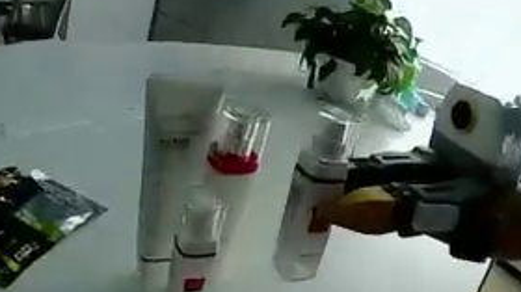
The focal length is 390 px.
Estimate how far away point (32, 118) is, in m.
0.556
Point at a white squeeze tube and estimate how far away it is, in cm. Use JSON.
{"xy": [181, 106], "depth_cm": 26.4}
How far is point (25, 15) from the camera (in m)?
1.824
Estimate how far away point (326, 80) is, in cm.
105.8
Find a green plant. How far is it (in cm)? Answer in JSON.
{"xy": [363, 36], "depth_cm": 97.3}
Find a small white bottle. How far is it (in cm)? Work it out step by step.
Location: (322, 168)
Edge pixels: (291, 189), (334, 200)
Size in the image = √((334 − 291)² + (200 − 189)²) = 44 px
Real size ≈ 2.8 cm
Distance = focal length × real size ÷ size in the image = 390 × 2.8 ÷ 44 = 24.8 cm
